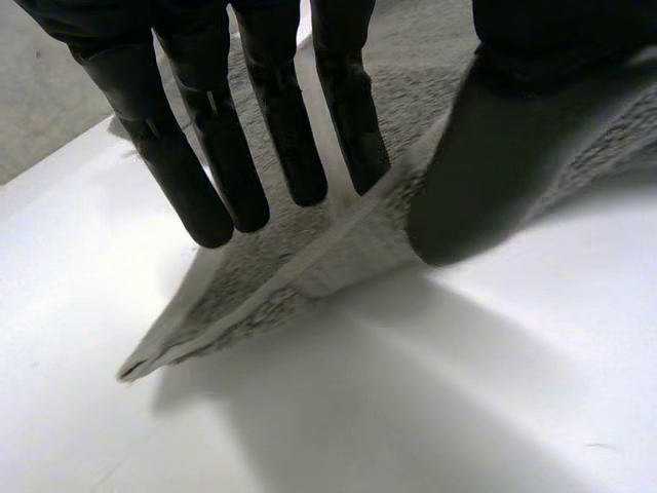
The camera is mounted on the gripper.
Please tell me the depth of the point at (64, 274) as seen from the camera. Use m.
~0.260 m
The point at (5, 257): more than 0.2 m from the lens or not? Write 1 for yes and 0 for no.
1
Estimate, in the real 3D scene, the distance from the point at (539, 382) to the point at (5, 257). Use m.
~0.384 m
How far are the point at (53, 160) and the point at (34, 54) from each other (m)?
~0.133 m
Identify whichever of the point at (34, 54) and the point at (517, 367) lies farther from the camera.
the point at (34, 54)
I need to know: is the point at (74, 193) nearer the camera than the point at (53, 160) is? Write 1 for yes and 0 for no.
1
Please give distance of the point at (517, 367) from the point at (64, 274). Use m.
~0.269 m
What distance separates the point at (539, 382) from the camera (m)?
~0.115 m
